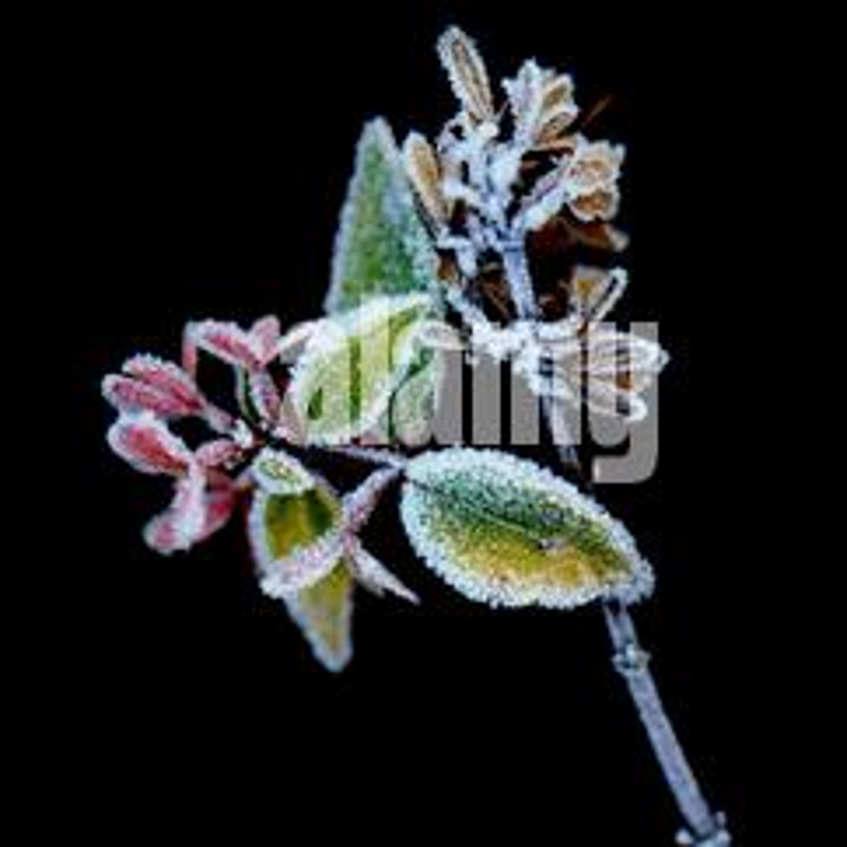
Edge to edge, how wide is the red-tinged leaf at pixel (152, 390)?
0.6 centimetres
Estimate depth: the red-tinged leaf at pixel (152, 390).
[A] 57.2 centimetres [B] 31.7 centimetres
B
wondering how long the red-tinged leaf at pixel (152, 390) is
1.1 centimetres
